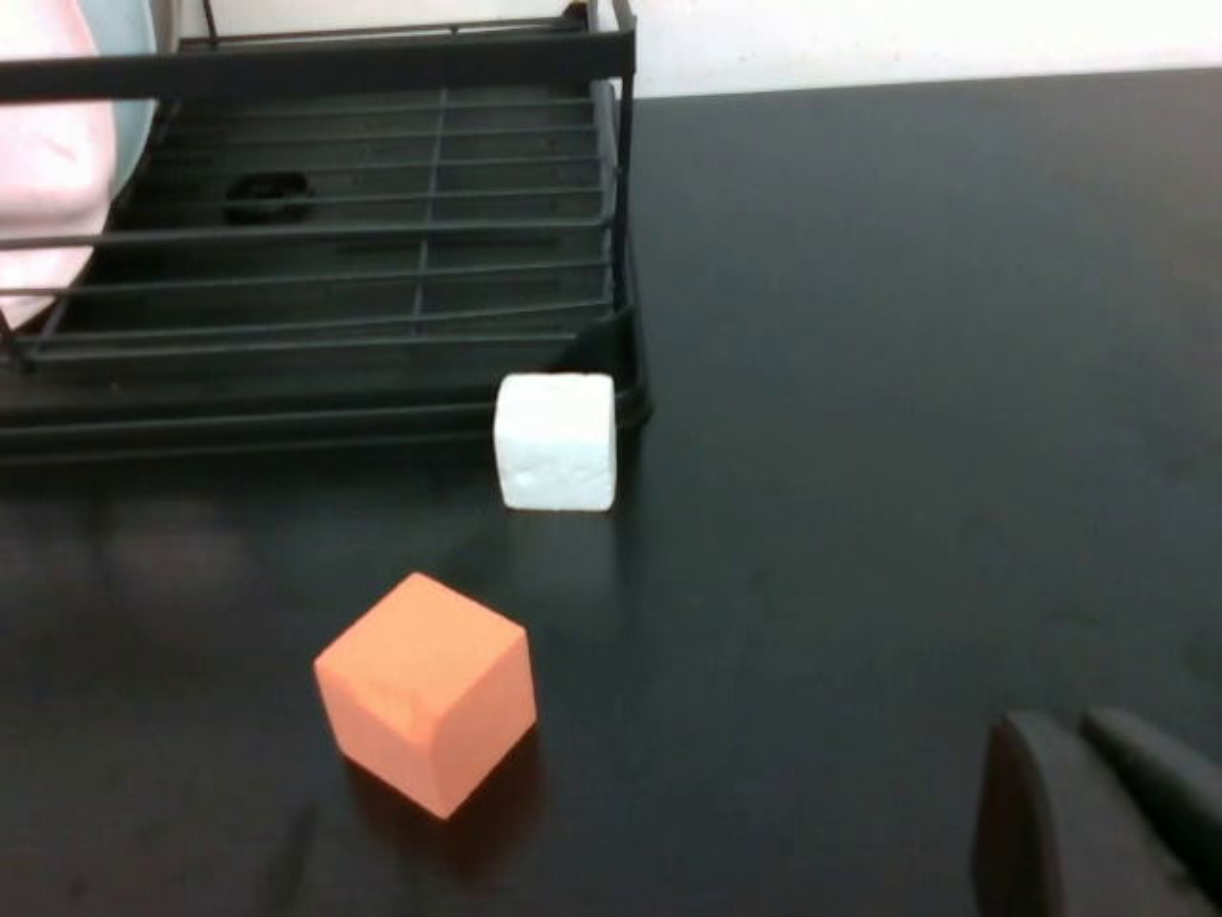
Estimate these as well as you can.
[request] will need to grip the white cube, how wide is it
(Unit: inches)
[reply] Approx. 1.5 inches.
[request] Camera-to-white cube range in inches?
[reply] Approx. 14.5 inches.
